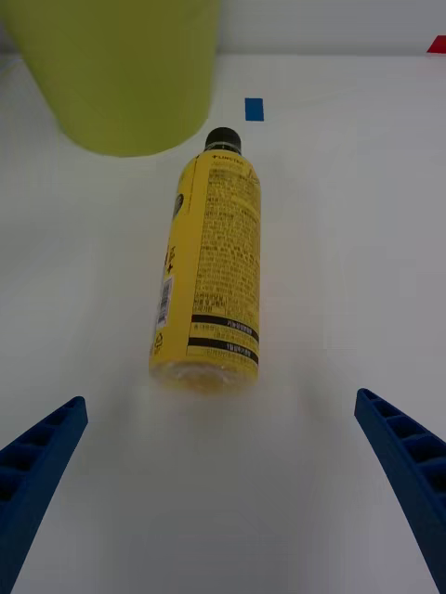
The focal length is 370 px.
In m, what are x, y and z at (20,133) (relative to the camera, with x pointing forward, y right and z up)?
(0.351, -0.196, 0.161)

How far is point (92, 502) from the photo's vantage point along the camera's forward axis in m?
0.206

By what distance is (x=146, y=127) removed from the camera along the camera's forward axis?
0.314 metres

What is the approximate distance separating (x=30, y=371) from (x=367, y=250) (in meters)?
0.267

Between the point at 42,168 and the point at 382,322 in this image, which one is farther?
the point at 42,168

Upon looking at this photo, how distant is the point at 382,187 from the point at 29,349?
1.049 feet

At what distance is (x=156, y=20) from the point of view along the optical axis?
0.245m

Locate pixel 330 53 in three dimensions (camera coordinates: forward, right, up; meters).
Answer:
(0.432, 0.130, 0.293)

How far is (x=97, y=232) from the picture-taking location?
29.7cm

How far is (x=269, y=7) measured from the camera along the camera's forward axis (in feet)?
1.275

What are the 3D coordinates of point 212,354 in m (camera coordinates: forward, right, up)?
(0.184, -0.005, -0.028)

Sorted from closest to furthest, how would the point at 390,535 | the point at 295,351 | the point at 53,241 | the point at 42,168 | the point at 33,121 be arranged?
the point at 390,535, the point at 295,351, the point at 53,241, the point at 42,168, the point at 33,121

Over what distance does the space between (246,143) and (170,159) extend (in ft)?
0.249

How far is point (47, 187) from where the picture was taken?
0.319 metres

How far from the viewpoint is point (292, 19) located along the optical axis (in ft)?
1.310

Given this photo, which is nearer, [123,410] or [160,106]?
[123,410]

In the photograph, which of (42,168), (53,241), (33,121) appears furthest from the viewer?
(33,121)

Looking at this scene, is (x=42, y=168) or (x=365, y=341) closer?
(x=365, y=341)

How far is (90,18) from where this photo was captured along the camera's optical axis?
0.232m

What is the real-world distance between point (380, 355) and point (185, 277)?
0.486ft

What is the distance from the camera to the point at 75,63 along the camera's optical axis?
10.25 inches

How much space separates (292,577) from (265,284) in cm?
18.1

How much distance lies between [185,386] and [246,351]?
6.3 centimetres
